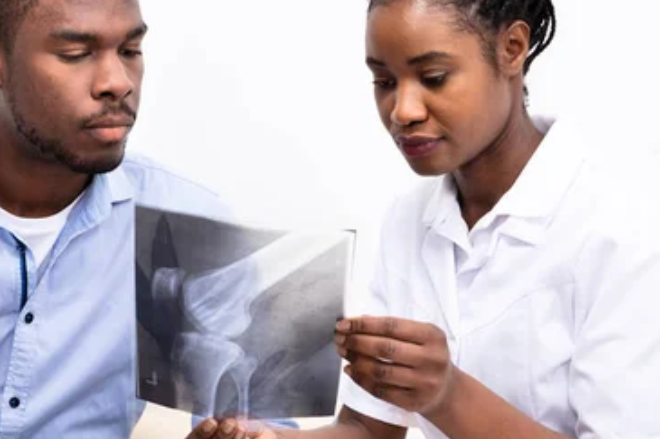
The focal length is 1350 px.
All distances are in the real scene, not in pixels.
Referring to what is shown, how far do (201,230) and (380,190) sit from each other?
3.66ft

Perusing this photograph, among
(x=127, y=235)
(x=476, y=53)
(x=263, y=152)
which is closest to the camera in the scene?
(x=476, y=53)

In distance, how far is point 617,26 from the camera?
8.76 feet

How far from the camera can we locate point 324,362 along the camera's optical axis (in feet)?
4.86

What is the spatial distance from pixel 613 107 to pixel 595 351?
4.22 feet

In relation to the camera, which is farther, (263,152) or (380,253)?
(263,152)

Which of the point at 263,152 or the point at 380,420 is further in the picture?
the point at 263,152

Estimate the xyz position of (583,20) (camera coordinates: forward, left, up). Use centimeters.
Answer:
(265, -49, 39)

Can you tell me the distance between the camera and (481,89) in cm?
148

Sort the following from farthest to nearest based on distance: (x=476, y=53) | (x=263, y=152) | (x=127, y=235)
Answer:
(x=263, y=152) > (x=127, y=235) > (x=476, y=53)

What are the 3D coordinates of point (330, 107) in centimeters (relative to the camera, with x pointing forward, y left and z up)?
(255, 0, 21)

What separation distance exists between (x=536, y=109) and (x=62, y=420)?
1.27 meters

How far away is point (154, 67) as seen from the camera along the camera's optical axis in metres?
2.47

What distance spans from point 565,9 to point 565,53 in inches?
3.3

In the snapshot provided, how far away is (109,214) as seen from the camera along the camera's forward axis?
5.84 feet

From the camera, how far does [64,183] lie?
174 cm

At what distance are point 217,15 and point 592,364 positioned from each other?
1.22 meters

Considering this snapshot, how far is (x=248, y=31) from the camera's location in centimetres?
249

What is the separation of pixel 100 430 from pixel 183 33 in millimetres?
919

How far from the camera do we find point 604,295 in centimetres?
148

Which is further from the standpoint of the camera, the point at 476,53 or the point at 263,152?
the point at 263,152

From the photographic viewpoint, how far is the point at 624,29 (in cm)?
267

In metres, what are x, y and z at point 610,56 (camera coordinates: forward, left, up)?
(2.67, -0.55, 0.32)
